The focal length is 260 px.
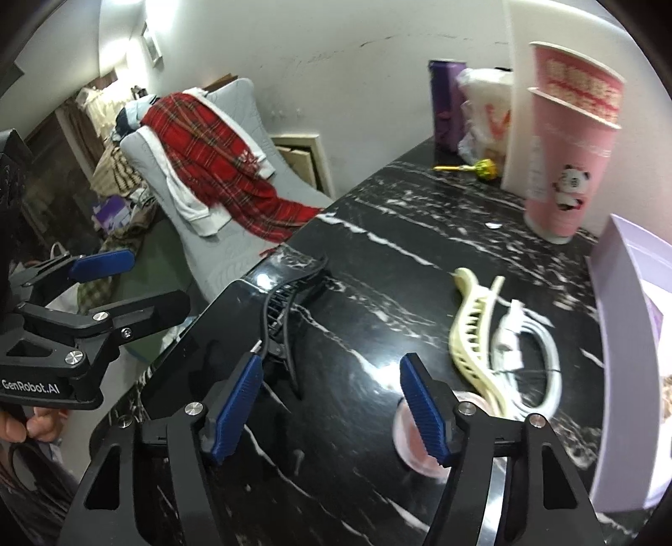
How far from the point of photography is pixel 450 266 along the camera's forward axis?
190 millimetres

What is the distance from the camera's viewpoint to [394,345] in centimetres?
16.0

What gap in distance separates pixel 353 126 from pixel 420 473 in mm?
739

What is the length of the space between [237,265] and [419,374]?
0.64 metres

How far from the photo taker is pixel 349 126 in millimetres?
619

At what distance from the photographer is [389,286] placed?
191 millimetres

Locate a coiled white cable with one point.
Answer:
(542, 361)

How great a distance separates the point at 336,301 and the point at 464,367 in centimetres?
10.2

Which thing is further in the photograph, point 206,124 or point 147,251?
point 147,251

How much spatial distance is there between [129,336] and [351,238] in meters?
0.19

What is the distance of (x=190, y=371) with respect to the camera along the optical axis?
170 mm

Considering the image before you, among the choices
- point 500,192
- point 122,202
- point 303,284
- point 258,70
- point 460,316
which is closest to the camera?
point 460,316

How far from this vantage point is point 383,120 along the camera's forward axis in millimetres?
535

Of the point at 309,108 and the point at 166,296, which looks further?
the point at 309,108

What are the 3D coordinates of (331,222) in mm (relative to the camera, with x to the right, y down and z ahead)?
(0, -65, 255)

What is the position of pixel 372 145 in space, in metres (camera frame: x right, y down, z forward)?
(0.111, -0.383, 0.621)

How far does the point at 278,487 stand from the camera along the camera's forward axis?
115mm

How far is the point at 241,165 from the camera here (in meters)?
0.66
